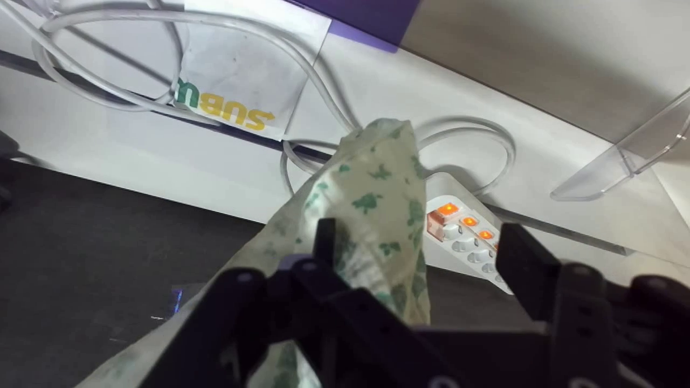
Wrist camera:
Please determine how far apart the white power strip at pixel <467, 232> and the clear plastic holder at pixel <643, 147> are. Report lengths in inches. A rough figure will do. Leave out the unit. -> 9
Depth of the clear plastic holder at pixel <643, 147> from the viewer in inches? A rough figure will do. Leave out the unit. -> 18
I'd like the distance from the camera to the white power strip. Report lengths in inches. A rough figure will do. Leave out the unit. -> 21
